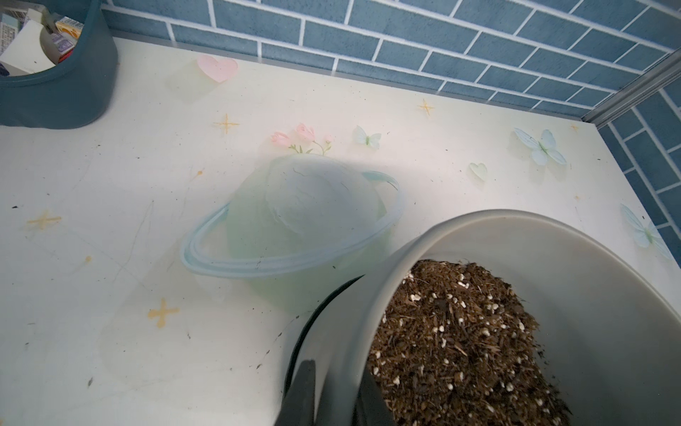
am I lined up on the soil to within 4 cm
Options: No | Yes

No

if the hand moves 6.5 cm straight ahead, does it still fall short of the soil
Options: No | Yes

No

